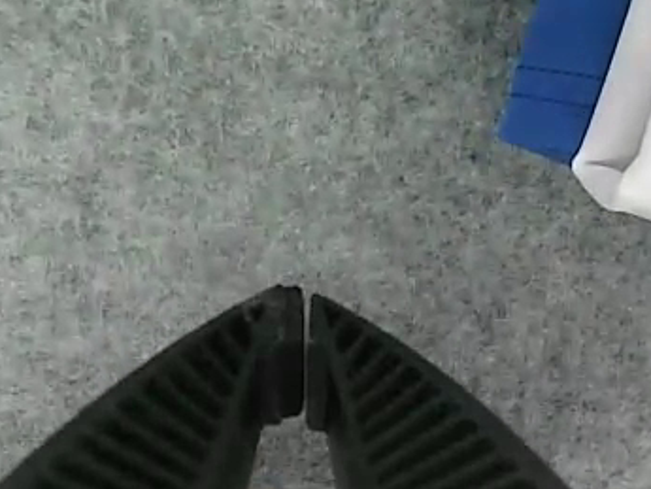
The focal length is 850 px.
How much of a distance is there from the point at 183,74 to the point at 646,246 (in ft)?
0.429

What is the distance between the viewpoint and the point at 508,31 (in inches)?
8.20

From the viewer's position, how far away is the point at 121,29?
0.210 meters

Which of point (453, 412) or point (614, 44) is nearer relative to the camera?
point (453, 412)

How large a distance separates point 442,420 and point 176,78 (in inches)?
5.38

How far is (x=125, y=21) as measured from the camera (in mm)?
209

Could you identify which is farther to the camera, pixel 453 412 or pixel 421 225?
pixel 421 225

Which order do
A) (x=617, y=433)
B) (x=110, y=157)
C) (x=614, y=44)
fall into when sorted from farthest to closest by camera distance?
(x=617, y=433) → (x=110, y=157) → (x=614, y=44)

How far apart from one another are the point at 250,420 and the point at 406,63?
0.123 meters

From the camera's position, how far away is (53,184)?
224mm

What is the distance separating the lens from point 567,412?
0.246 meters

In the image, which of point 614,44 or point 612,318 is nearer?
point 614,44

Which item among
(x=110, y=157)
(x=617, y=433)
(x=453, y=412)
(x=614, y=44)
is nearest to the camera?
(x=453, y=412)

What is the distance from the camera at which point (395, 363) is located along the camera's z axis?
118 millimetres

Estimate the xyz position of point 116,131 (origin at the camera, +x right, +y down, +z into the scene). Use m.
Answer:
(-0.054, -0.029, 0.219)

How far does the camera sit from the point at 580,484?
0.837 ft

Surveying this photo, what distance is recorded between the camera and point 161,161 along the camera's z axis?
22.1 centimetres

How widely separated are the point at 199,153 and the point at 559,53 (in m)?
0.095

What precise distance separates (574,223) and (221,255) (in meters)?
0.095

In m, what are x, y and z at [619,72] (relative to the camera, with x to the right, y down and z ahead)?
(0.061, -0.036, 0.173)

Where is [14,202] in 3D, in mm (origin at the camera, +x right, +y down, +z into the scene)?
(-81, -11, 226)

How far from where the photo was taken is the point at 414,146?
21.9cm
